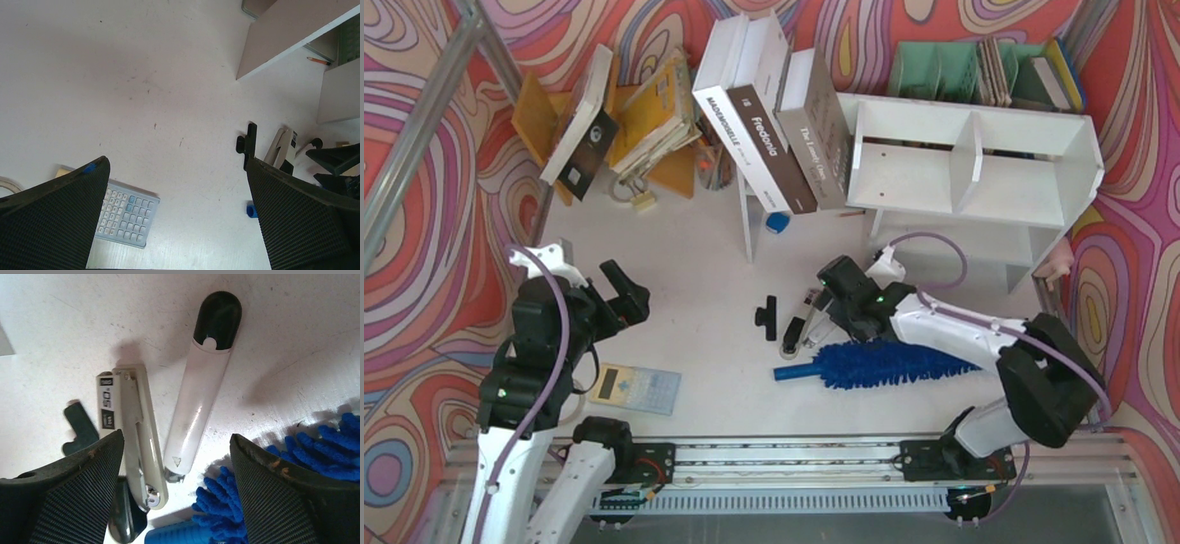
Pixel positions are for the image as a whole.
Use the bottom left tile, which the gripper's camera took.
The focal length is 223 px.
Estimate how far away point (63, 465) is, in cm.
8.6
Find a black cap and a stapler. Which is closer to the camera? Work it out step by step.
Black cap: at (218, 319), depth ≈ 13.9 cm
Stapler: at (132, 437), depth ≈ 18.2 cm
Comparison: 13.9 < 18.2
Closer: black cap
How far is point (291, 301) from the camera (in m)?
0.14
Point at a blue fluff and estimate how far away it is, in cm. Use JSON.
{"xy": [315, 448], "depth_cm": 14.6}
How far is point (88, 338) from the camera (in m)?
0.20
